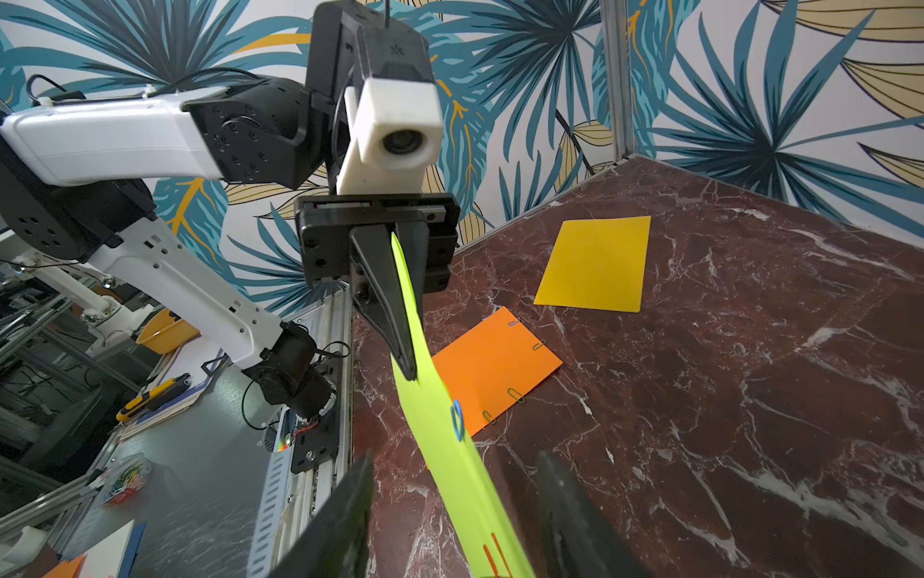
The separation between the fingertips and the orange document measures 38.0 cm.
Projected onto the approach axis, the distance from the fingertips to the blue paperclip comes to 3.3 cm.
